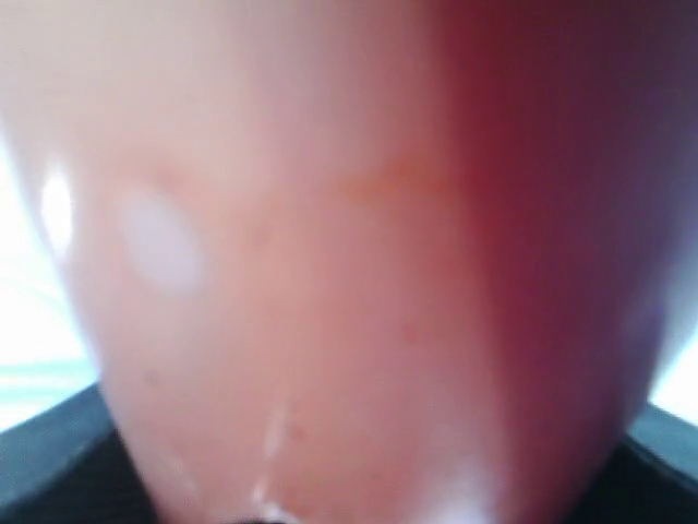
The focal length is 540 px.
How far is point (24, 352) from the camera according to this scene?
624 mm
